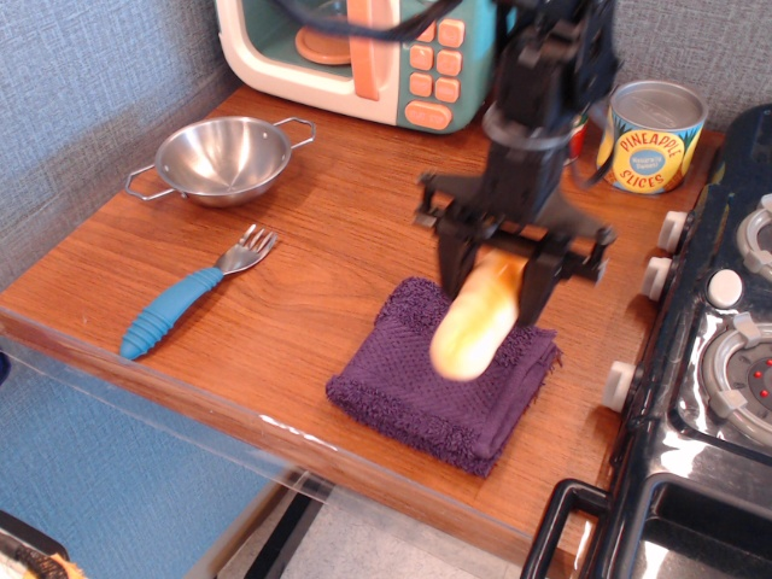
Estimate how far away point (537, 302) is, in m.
0.37
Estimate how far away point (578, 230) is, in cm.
34.7
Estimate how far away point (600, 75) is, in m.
0.31
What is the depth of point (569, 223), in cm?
35.1
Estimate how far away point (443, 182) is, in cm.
37.2
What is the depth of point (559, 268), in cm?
35.5
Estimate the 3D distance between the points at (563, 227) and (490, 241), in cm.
4.2
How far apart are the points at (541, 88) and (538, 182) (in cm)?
4.6
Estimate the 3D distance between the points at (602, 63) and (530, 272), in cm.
10.5
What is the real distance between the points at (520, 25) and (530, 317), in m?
0.14
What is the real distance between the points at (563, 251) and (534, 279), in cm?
2.0
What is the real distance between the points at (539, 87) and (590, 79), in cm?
2.1
